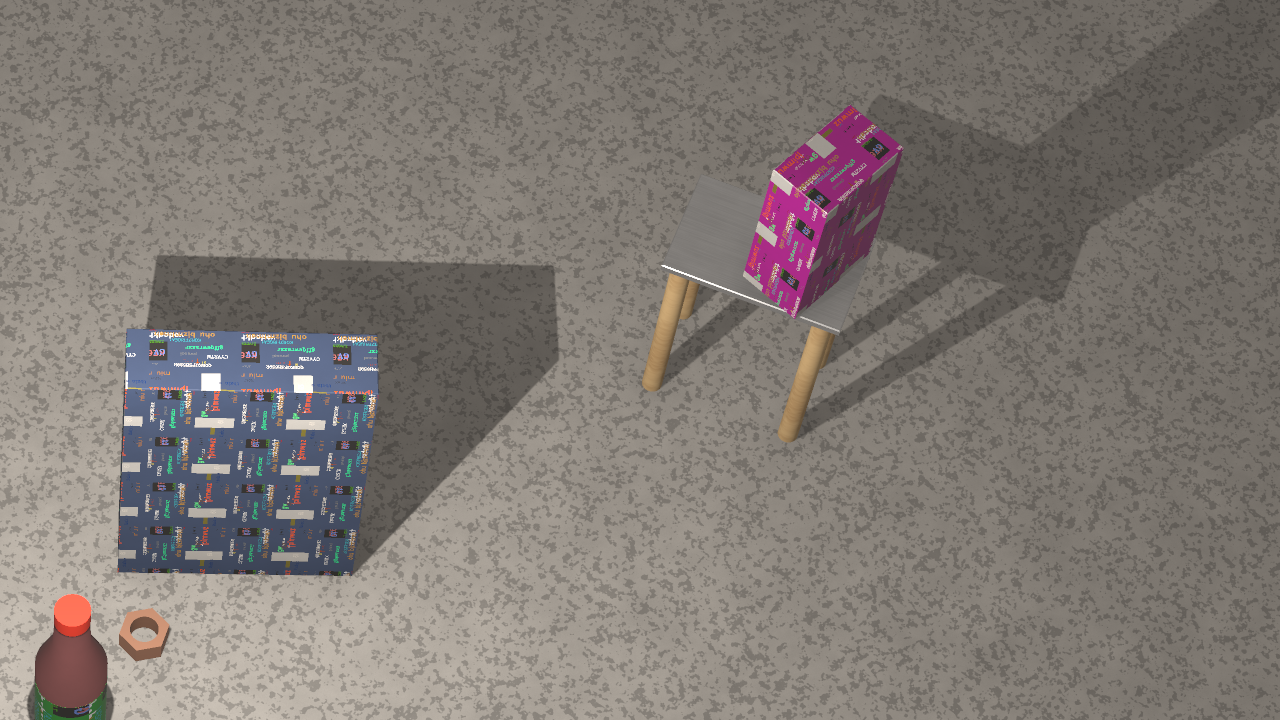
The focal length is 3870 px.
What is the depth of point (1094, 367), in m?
3.681
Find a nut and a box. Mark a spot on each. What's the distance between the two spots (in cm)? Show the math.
Nut: at (144, 621), depth ≈ 338.9 cm
Box: at (244, 451), depth ≈ 325.7 cm
Difference across the image ≈ 18.3 cm
Depth difference = 338.9 − 325.7 = 13.2 cm
Total distance = √(difference across the image² + depth difference²) = √(18.3² + 13.2²) = 22.6 cm
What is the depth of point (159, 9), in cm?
375.6
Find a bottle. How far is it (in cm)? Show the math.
Pixel: (71, 667)
Opposite edges: (36, 656), (106, 656)
Span in pixels = 106 − 36 = 70 px
True span ≈ 5.7 cm
Distance = focal length × true span ÷ span in pixels = 3870 × 5.7 ÷ 70 = 315.1 cm
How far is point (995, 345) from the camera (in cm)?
367.9
